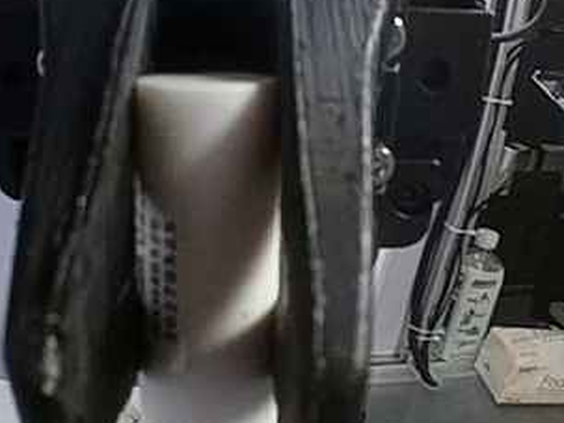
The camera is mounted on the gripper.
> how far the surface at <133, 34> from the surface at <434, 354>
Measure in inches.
Roughly 32.8in in a straight line.
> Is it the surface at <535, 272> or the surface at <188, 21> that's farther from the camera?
Looks like the surface at <535, 272>.
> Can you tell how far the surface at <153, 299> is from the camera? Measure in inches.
About 2.4in.
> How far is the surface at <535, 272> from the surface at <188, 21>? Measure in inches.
Roughly 58.6in.
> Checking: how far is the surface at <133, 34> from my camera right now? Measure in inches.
The depth is 2.3in.
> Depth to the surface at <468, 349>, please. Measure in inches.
Maybe 33.1in.
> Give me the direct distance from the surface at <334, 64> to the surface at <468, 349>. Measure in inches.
Somewhere around 33.4in.
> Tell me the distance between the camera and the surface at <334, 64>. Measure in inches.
Somewhere near 2.2in.
